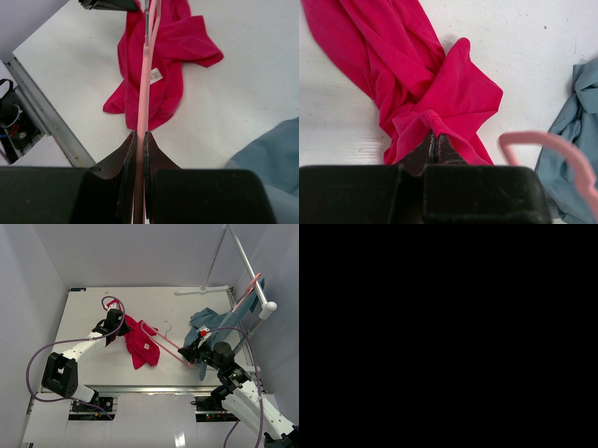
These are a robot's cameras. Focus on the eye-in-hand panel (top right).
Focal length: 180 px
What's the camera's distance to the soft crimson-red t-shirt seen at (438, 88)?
0.226 m
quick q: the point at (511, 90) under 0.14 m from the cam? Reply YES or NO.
NO
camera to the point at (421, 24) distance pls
0.236 m
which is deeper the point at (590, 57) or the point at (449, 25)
the point at (590, 57)
